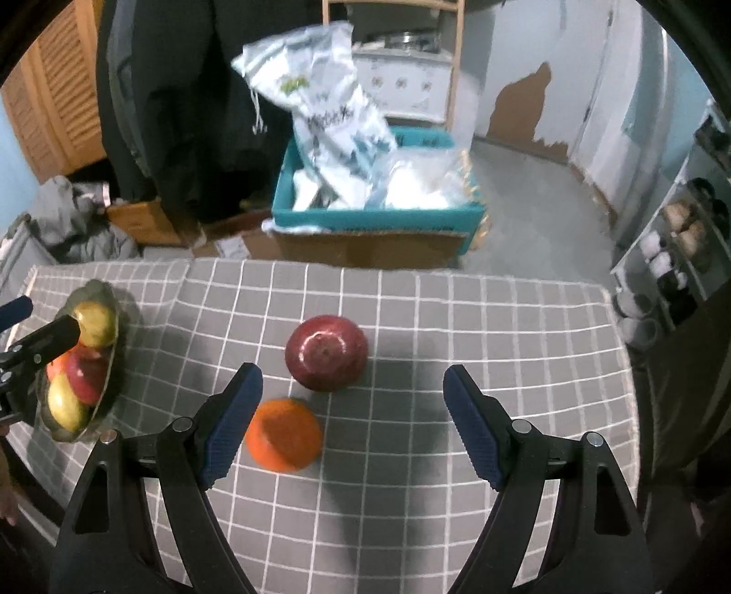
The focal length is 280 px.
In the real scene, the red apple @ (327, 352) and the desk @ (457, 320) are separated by 15.0 centimetres, point to point.
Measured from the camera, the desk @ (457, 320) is 29.0 centimetres away.
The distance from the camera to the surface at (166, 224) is 72.8 centimetres.
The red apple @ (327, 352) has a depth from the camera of 22.4 centimetres.
